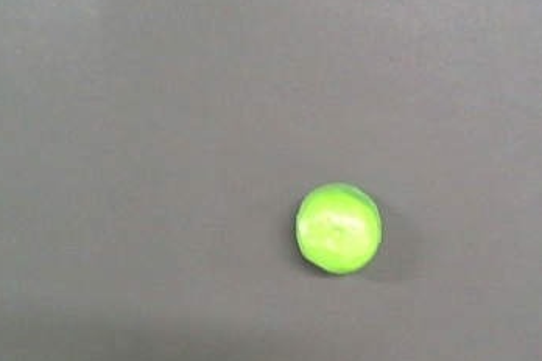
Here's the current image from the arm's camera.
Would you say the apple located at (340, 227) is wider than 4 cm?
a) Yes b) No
a)

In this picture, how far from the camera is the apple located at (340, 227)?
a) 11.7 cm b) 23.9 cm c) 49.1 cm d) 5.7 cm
c)

